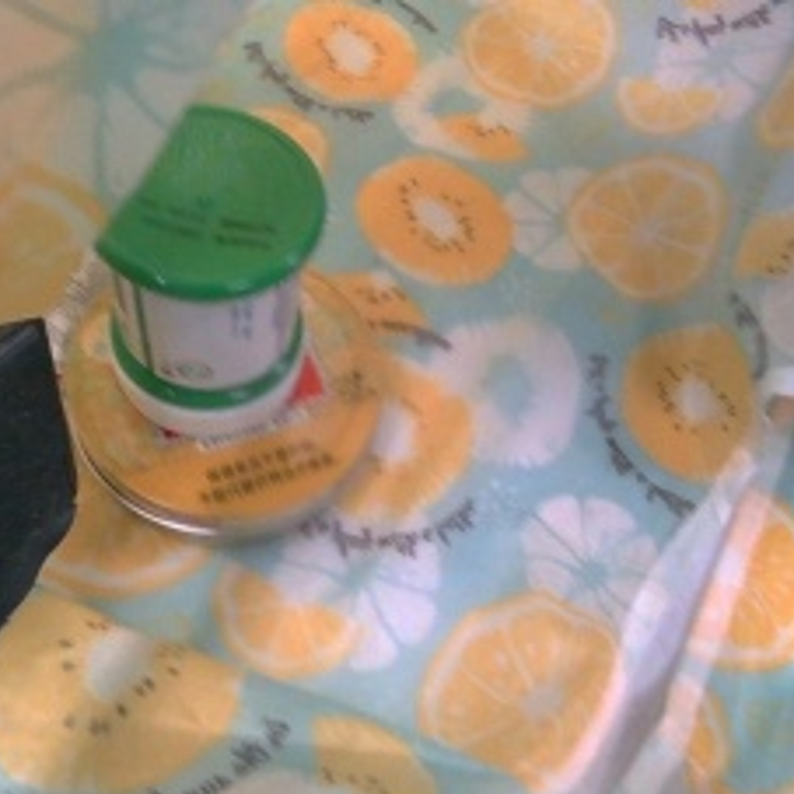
Tip to tip, the small bottle measures about 2.5 inches.
The range from the camera to the small bottle is 4.9 inches.
The real-world width of the small bottle is close to 1.2 inches.
In this image, the depth of the cloth is roughly 6.9 inches.
The distance from the cloth located at (557, 645) to the small bottle located at (208, 239) is 4.6 inches.
